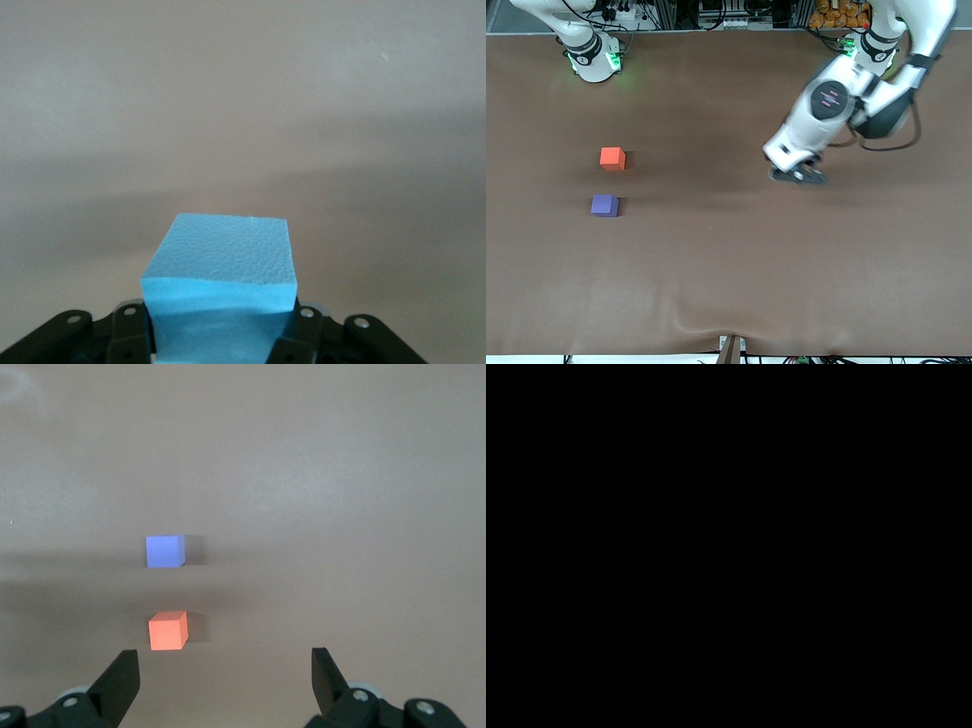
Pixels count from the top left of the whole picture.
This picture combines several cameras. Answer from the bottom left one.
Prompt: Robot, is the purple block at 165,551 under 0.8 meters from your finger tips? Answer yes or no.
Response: yes

